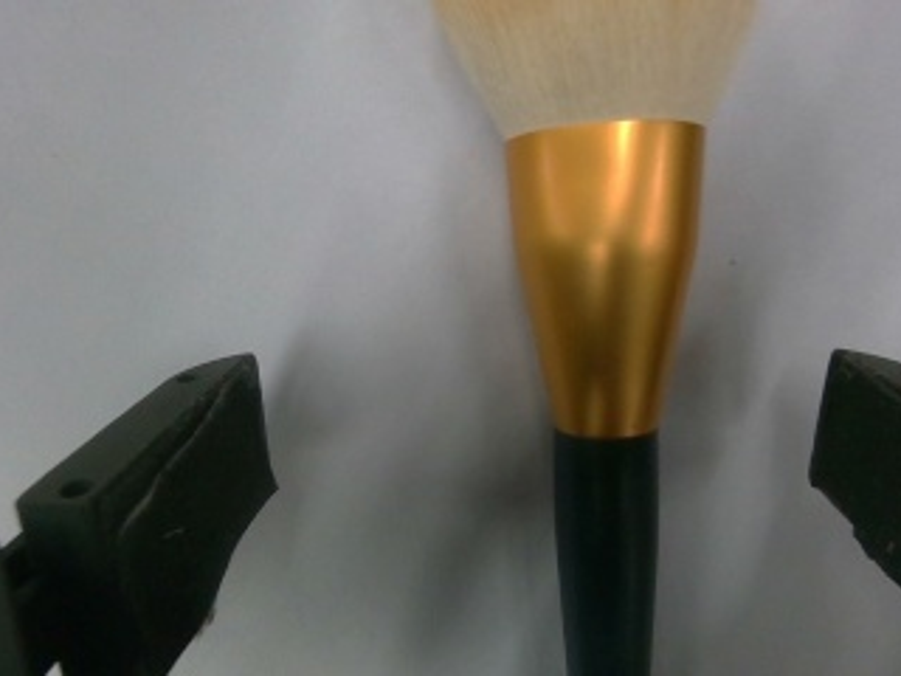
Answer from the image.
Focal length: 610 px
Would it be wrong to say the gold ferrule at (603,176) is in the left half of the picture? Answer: Yes.
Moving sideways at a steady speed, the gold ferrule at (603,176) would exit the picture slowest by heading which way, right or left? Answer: Left.
